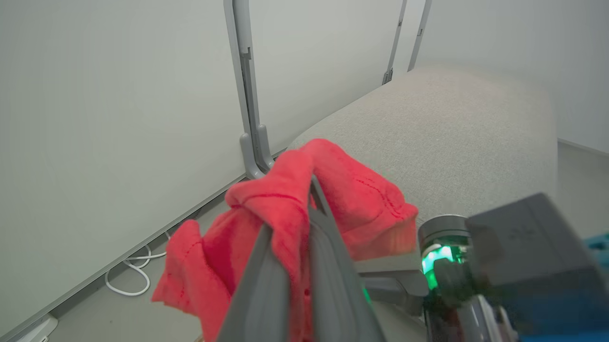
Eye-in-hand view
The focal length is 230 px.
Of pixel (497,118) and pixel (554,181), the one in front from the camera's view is pixel (554,181).
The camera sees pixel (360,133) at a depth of 56.2 cm.
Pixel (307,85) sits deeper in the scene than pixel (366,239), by 82.0 cm.
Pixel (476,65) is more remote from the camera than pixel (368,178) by 98.9 cm.
